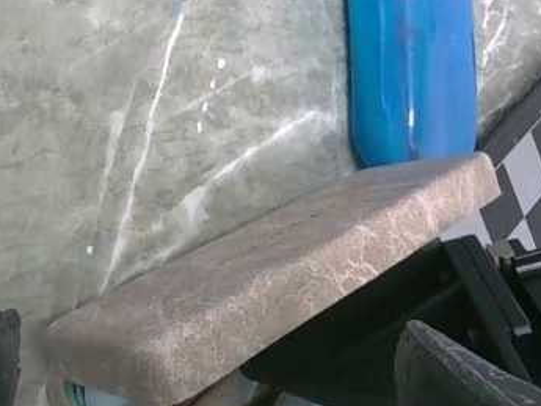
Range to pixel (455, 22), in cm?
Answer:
Pixel (455, 22) sits about 32.3 cm away.
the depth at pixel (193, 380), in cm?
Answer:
Roughly 15.7 cm from the viewpoint.
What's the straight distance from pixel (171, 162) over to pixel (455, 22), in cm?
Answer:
About 15.4 cm apart.
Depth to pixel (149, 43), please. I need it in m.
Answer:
I'd say 0.256 m.
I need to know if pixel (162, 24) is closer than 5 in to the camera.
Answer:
No
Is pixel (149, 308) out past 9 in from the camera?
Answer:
No
